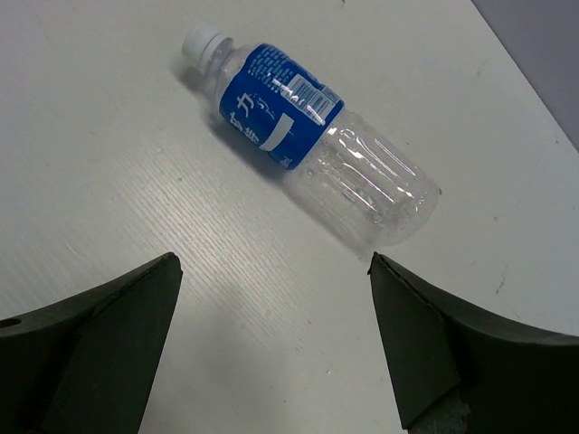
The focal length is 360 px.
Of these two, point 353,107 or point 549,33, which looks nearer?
point 353,107

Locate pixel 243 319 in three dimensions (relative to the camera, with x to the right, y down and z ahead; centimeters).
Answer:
(-3.3, 6.9, 25.2)

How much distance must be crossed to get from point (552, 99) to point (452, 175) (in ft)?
0.631

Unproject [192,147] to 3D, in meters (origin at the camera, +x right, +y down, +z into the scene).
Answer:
(-0.072, -0.055, 0.262)

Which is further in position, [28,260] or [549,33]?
[549,33]

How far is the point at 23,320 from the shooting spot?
0.078 m

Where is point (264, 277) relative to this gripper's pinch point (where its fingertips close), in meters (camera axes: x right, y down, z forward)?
(-0.012, 0.024, 0.113)

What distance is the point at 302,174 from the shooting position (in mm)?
288

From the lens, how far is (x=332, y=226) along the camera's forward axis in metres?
0.291

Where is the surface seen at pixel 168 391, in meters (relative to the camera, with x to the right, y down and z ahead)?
(-0.078, 0.109, 0.226)

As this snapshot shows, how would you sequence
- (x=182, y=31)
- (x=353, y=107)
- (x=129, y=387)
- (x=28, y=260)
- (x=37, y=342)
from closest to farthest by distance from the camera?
(x=37, y=342) → (x=129, y=387) → (x=28, y=260) → (x=182, y=31) → (x=353, y=107)

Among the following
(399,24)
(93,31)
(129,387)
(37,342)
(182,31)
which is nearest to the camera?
(37,342)

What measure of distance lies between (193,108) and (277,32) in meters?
0.109

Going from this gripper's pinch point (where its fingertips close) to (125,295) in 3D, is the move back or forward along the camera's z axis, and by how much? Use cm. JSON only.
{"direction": "back", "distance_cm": 5.0}

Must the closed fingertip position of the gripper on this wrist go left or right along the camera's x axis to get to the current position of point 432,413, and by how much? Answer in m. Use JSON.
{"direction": "right", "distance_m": 0.041}

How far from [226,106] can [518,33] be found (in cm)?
36.9

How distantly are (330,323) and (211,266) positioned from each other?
10.2cm

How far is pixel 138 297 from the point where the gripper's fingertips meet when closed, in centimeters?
5.8

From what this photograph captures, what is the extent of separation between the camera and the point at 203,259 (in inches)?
9.83

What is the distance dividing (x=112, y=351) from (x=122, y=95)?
0.700 ft

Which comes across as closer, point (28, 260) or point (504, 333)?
point (504, 333)

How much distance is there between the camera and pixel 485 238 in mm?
349

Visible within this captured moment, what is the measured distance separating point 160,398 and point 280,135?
0.613ft

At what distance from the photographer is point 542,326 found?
1.162 feet

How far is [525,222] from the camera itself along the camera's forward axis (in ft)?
1.225

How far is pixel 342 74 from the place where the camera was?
0.324m

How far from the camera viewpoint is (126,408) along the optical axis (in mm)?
101
